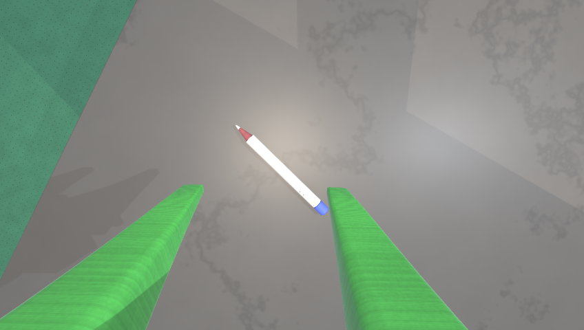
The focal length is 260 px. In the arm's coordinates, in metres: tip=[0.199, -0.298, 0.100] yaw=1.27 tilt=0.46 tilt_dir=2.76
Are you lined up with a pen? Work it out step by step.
Pen: pixel (284, 172)
Going straight down, the gripper lands at: (275, 162)
Gap right in the image ≈ 0.009 m
Gap up in the image ≈ -0.009 m
Image right, in the arm's axes = (cos(yaw), sin(yaw)) = (cos(1.27), sin(1.27)) = (0.296, 0.955)
Image up, in the arm's axes = (-sin(yaw), cos(yaw)) = (-0.955, 0.296)
Move = gap right × image right + gap up × image up = 0.009 × (0.296, 0.955) + (-0.009) × (-0.955, 0.296) = (0.011, 0.006) m
New position = tip + move = (0.199, -0.298) + (0.011, 0.006) = (0.210, -0.292) m
Distance to move = √(0.011² + 0.006²) = 0.013 m
Lined up (within 0.02 m)? 0.013 < 0.02, so yes
